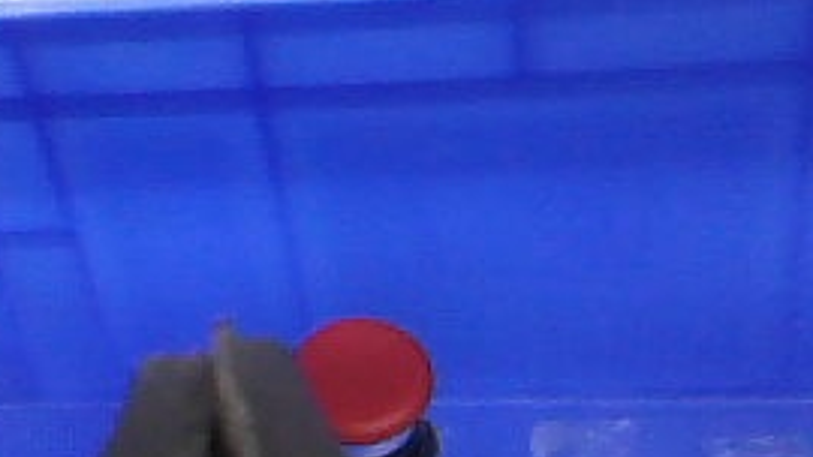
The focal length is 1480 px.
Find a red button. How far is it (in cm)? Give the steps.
Location: (365, 368)
Edges: (341, 320), (402, 430)
Span in the image = sqrt((402 - 341)**2 + (430 - 320)**2) = 126 px
Actual span ~ 3.4 cm
Depth = focal length * actual span / span in the image = 1480 * 3.4 / 126 = 39.9 cm
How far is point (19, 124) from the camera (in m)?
0.42
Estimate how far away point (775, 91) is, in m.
0.38
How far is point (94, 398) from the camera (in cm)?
48.5
